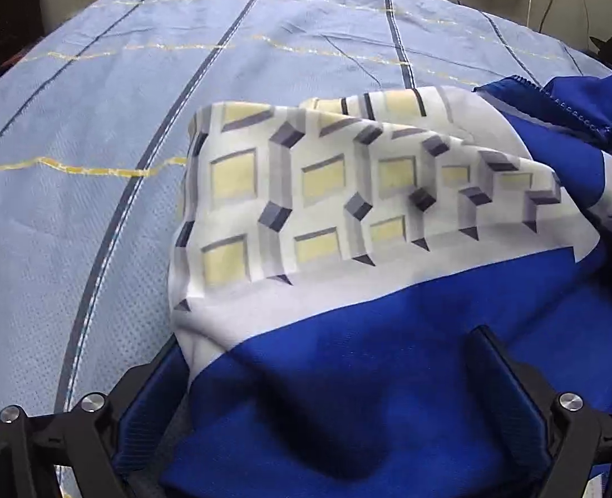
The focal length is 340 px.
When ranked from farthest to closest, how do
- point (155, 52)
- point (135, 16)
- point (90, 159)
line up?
1. point (135, 16)
2. point (155, 52)
3. point (90, 159)

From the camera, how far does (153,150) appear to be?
0.163 m

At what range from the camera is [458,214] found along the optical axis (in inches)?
4.13

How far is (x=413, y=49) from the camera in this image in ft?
0.872

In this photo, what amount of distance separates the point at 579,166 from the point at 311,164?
0.324 feet

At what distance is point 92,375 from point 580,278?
0.188m

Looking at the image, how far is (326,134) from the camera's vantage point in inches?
4.00

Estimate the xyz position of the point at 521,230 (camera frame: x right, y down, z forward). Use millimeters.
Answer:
(75, -6, 104)

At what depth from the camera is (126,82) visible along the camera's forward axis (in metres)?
0.203

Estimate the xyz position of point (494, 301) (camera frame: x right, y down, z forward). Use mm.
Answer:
(63, 18, 103)

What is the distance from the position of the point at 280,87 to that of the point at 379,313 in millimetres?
166

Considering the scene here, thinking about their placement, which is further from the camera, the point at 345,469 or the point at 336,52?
the point at 336,52

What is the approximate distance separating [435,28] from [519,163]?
0.312 m

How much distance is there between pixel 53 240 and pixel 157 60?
171 mm

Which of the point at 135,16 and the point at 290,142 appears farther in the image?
the point at 135,16

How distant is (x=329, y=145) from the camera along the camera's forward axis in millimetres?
102

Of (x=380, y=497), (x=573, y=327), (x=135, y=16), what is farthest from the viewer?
(x=135, y=16)

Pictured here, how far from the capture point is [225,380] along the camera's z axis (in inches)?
3.30

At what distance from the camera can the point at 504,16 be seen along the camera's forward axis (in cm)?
92.6

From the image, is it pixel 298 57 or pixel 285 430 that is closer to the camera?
pixel 285 430

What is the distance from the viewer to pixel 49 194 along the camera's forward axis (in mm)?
142

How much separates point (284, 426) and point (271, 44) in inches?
10.43

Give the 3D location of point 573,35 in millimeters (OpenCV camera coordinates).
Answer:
(1091, -882, 887)
